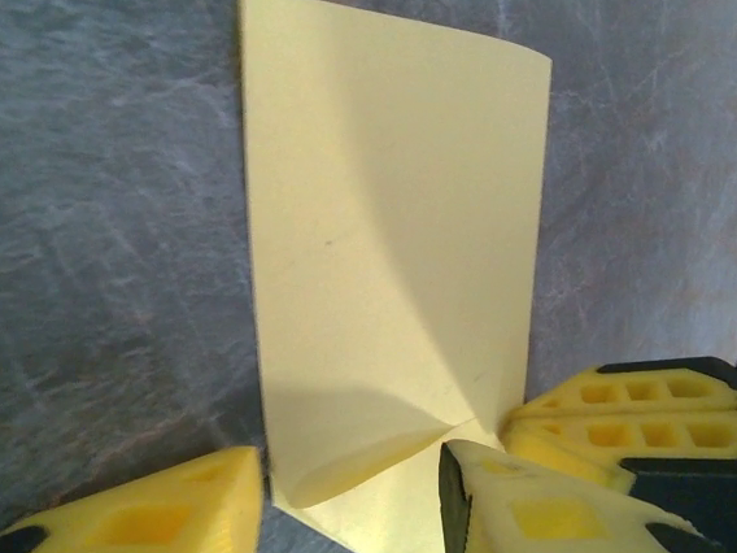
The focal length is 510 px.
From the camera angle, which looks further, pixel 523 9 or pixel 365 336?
pixel 523 9

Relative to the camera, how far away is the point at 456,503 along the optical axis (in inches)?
2.94

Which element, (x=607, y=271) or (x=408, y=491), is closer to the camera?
(x=408, y=491)

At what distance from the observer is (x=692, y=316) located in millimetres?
323

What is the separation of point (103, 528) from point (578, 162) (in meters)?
0.18

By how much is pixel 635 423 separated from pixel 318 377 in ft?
0.31

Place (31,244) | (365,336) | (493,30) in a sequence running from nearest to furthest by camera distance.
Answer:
(31,244), (365,336), (493,30)

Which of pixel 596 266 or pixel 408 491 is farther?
pixel 596 266

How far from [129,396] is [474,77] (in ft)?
0.38

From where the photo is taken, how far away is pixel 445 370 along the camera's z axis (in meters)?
0.14

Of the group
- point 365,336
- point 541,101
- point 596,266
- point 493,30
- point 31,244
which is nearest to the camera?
point 31,244

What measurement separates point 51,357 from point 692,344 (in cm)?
36.1

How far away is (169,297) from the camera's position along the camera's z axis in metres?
0.08

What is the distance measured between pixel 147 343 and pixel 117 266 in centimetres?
1.3

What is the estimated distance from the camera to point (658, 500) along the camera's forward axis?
0.13 metres

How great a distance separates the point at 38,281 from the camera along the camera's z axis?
0.225ft

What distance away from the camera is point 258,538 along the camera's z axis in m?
0.10

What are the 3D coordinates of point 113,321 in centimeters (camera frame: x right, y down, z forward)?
(-3.9, 0.7, 7.6)

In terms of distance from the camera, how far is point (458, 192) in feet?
0.45

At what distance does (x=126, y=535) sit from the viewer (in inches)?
2.63

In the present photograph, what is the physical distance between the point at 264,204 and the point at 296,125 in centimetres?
1.7

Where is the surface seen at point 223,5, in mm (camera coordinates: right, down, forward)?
(-24, -46, 85)

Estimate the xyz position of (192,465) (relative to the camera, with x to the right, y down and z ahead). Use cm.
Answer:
(-2.8, 3.0, 7.9)
